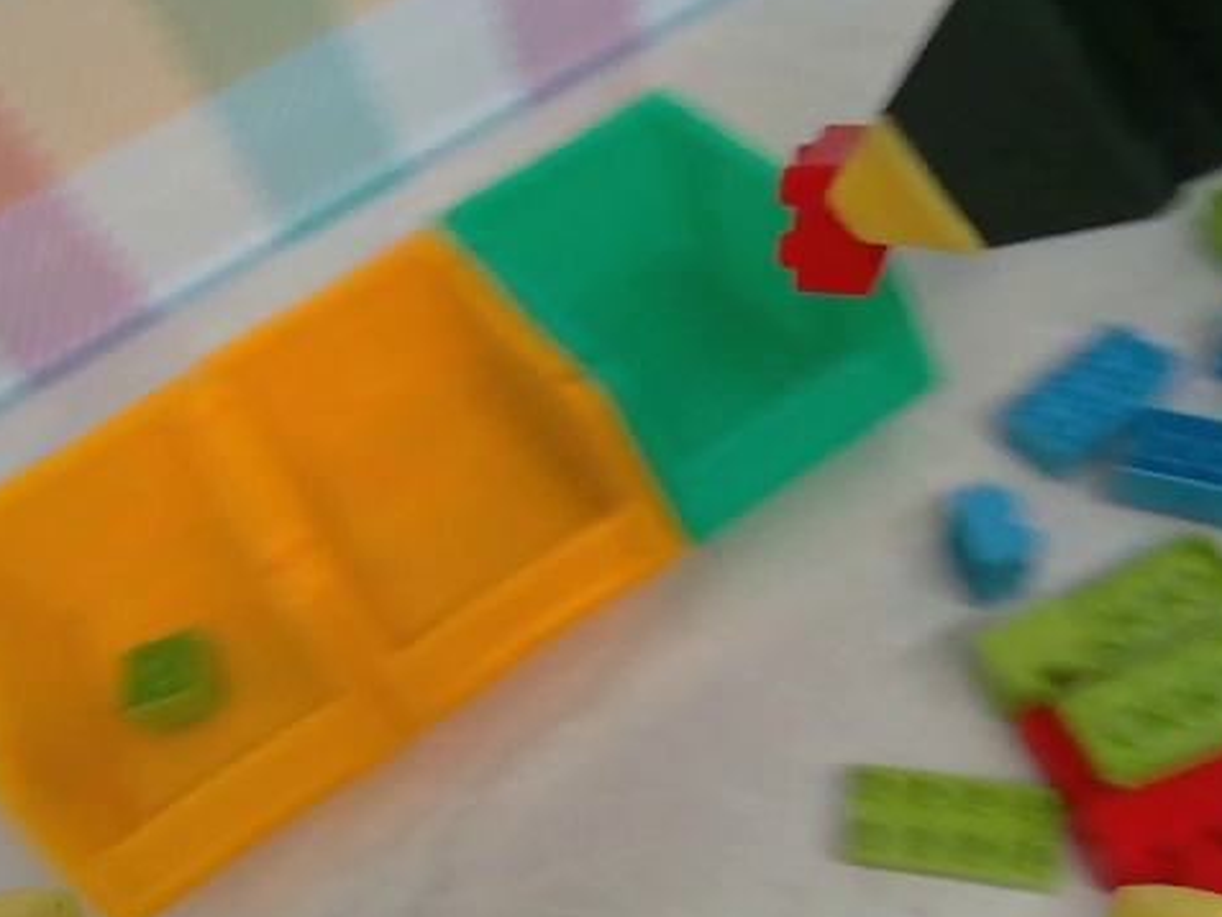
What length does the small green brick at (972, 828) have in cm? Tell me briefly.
Maybe 6.4cm.
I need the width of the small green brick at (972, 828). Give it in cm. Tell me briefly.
3.1cm wide.
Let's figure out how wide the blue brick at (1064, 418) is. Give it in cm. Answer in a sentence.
It measures about 3.5cm.
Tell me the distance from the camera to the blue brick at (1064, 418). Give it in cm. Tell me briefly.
Looks like 37.3cm.
